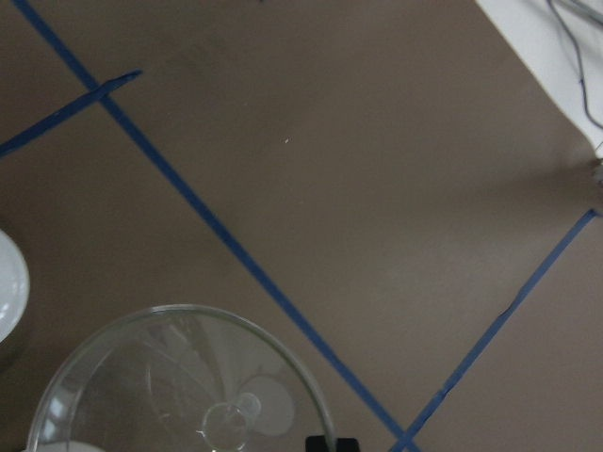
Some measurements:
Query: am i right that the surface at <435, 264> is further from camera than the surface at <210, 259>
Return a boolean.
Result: True
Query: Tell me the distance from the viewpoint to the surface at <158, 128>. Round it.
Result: 37 cm.
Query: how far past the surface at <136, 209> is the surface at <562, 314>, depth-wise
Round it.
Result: 13 cm.
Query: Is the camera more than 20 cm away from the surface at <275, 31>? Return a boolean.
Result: True
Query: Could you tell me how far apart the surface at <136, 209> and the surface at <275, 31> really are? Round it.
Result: 21 cm.
